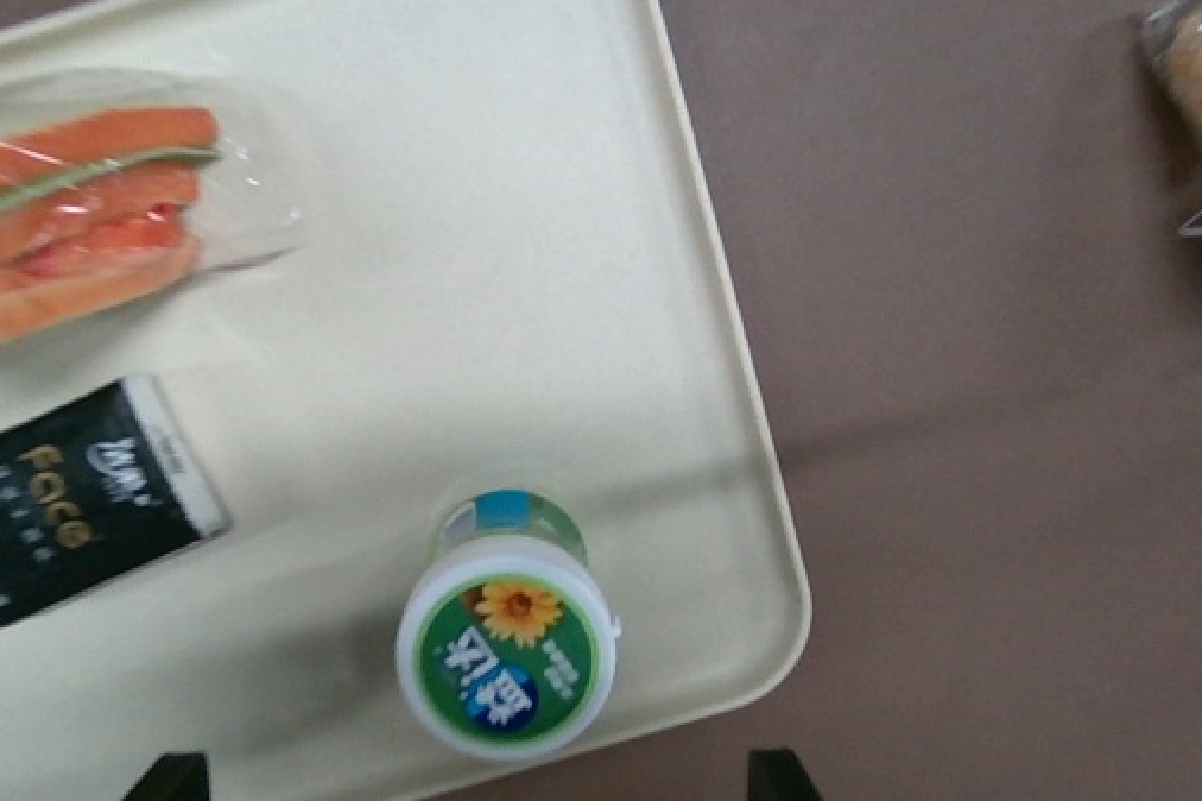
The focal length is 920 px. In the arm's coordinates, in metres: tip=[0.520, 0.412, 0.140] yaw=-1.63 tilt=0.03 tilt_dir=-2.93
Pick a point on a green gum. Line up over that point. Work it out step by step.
Green gum: at (504, 645)
Where the gripper would land: (504, 619)
Error right in the picture ≈ -0.001 m
Error up in the picture ≈ -0.007 m
Picture right, in the arm's axes = (cos(yaw), sin(yaw)) = (cos(-1.63), sin(-1.63)) = (-0.059, -0.998)
Picture up, in the arm's axes = (-sin(yaw), cos(yaw)) = (0.998, -0.059)
Move = error right × picture right + error up × picture up = -0.001 × (-0.059, -0.998) + (-0.007) × (0.998, -0.059) = (-0.007, 0.001) m
Target = tip + move = (0.520, 0.412) + (-0.007, 0.001) = (0.513, 0.413) m
Length of the move = √((-0.007)² + 0.001²) = 0.007 m
Lined up before moving (within 0.02 m)? 0.007 < 0.02, so yes
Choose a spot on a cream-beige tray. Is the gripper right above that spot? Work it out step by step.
Cream-beige tray: at (488, 234)
Where the gripper would land: (504, 619)
Error right in the picture ≈ -0.007 m
Error up in the picture ≈ 0.098 m
Picture right, in the arm's axes = (cos(yaw), sin(yaw)) = (cos(-1.63), sin(-1.63)) = (-0.059, -0.998)
Picture up, in the arm's axes = (-sin(yaw), cos(yaw)) = (0.998, -0.059)
Move = error right × picture right + error up × picture up = -0.007 × (-0.059, -0.998) + 0.098 × (0.998, -0.059) = (0.098, 0.001) m
Target = tip + move = (0.520, 0.412) + (0.098, 0.001) = (0.618, 0.413) m
Length of the move = √(0.098² + 0.001²) = 0.098 m
Lined up (within 0.02 m)? 0.098 ≥ 0.02, so no
